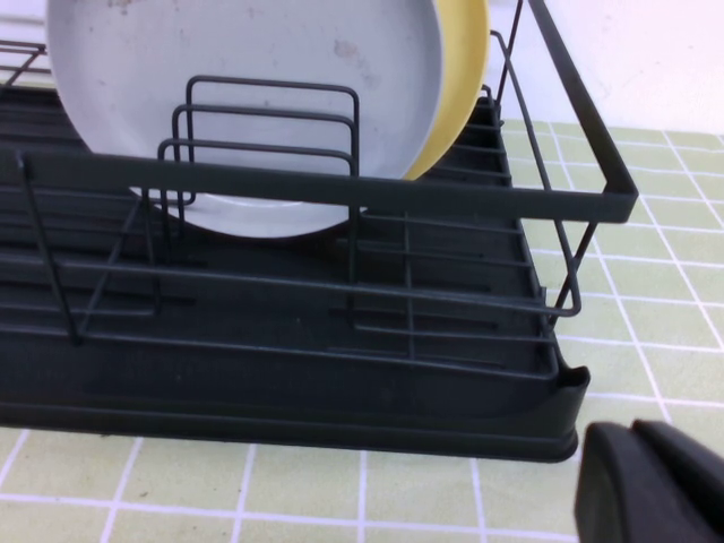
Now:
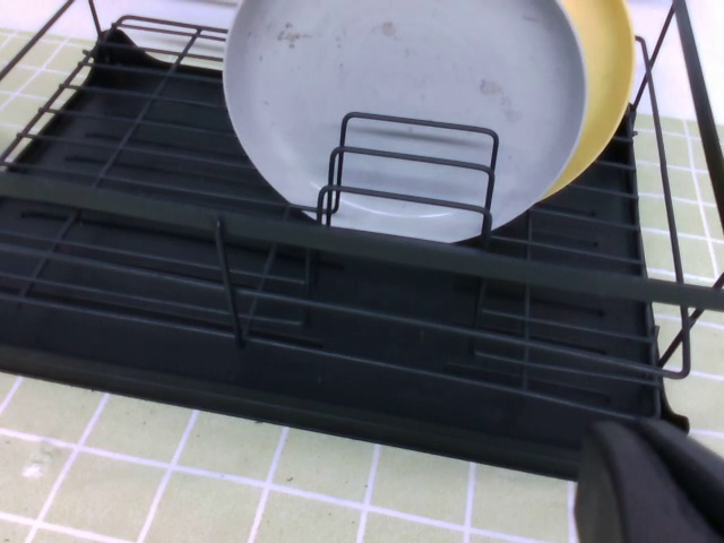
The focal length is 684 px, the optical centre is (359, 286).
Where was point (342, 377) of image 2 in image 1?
[206, 374]
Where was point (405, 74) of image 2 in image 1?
[253, 38]
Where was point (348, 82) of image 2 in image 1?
[192, 51]
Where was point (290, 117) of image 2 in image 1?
[130, 96]
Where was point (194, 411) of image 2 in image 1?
[23, 430]
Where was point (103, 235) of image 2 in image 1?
out of view
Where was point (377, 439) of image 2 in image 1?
[251, 438]
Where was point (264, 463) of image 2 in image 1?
[111, 479]
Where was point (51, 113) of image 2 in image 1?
out of view
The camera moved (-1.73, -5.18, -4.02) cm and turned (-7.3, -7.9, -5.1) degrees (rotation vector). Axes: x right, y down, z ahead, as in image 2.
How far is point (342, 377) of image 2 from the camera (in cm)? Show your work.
In image 1: (206, 374)
Lens distortion: small
Corrected for the turn = (206, 374) rotated by (7.3, 7.9, 5.1) degrees = (300, 276)
Parallax in y = 276 - 377 = -101 px
Pixels from centre = 276 - 286 = -10 px
Depth = (focal length * move down - pixels from centre * move ahead) / parallax = (684 * (-5.18) - (-10) * (-4.02)) / (-101) = (-3543.12 - 40.2) / (-101) = -3583.32 / (-101) = 35.5 cm
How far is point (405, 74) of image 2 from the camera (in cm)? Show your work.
In image 1: (253, 38)
Lens distortion: small
Corrected for the turn = (253, 38) rotated by (7.3, 7.9, 5.1) degrees = (372, -68)
Parallax in y = -68 - 74 = -142 px
Pixels from centre = -68 - 286 = -354 px
Depth = (focal length * move down - pixels from centre * move ahead) / parallax = (684 * (-5.18) - (-354) * (-4.02)) / (-142) = (-3543.12 - 1423.08) / (-142) = -4966.2 / (-142) = 35.0 cm
